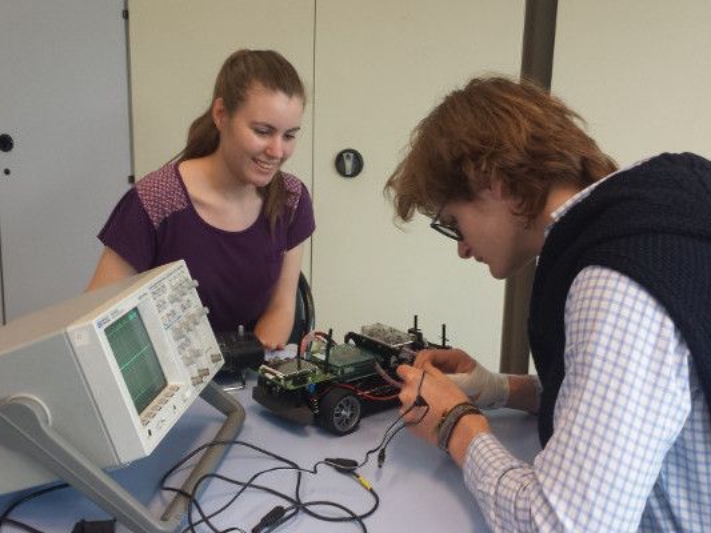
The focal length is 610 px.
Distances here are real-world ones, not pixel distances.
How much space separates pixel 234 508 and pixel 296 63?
1.97 meters

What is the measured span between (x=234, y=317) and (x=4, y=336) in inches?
36.3

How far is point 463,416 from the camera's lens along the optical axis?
96 centimetres

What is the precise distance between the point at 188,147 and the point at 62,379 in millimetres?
1123

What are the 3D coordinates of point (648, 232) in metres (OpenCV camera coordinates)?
(0.33, -0.04, 0.69)

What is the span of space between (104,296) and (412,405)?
510 millimetres

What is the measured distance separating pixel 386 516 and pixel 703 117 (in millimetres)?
2028

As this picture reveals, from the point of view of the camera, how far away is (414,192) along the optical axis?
3.29ft

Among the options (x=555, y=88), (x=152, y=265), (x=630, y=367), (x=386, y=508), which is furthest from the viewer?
(x=555, y=88)

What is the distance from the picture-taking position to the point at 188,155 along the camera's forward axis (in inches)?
68.3

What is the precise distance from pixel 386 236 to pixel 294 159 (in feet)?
1.65

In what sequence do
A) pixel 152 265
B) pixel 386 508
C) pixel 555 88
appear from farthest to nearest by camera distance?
pixel 555 88, pixel 152 265, pixel 386 508

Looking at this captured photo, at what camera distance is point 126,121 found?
2693 mm

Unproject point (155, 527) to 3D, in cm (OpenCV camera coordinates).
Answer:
(-26, 33, 78)

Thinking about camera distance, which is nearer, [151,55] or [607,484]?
[607,484]

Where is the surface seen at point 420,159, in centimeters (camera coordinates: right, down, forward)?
(10, -17, 96)

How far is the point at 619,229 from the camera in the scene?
710 millimetres

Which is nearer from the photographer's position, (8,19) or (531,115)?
(531,115)

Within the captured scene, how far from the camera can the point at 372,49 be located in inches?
95.2

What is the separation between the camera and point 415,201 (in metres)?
1.02

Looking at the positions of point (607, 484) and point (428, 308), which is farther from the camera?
point (428, 308)

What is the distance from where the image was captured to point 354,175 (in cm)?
253

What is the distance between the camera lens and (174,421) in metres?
0.86
